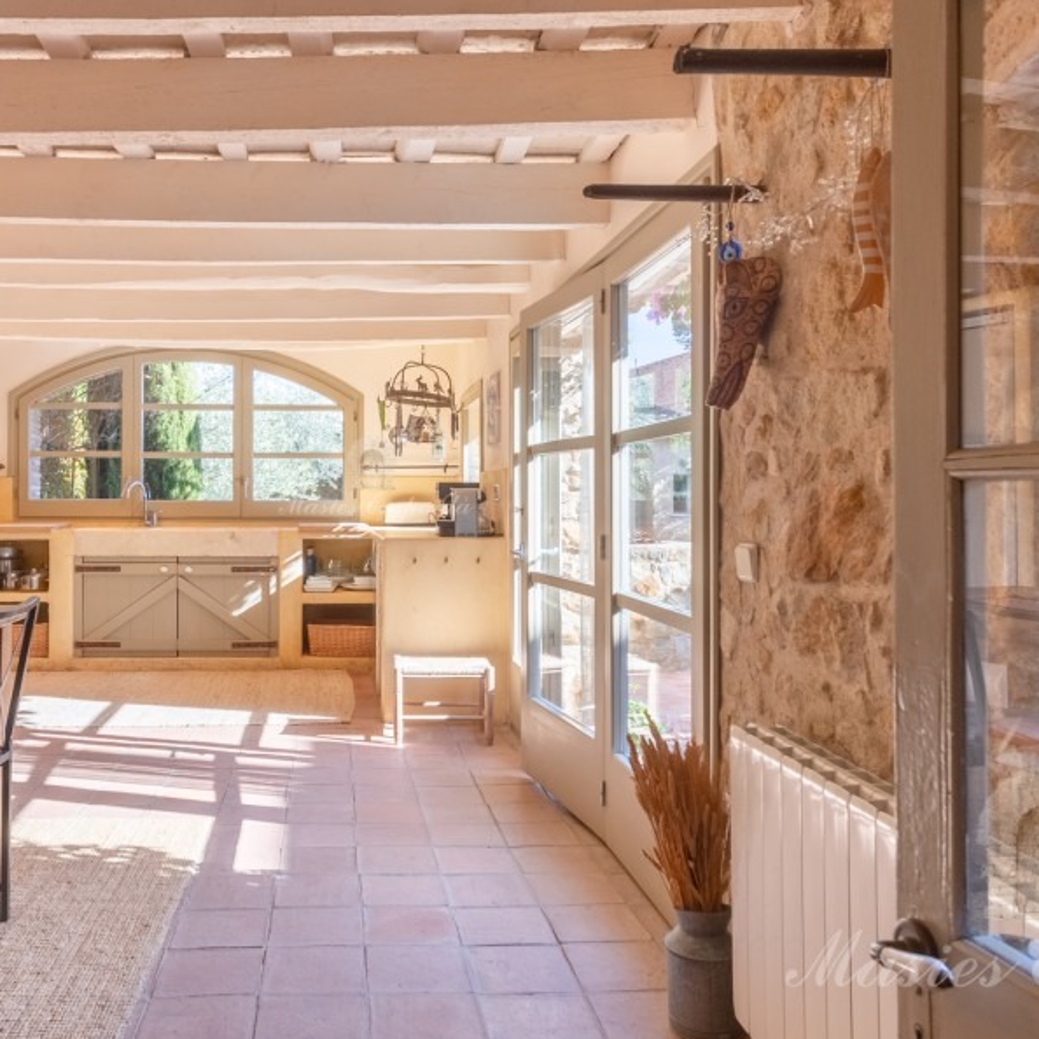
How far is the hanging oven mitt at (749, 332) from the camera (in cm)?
230.1
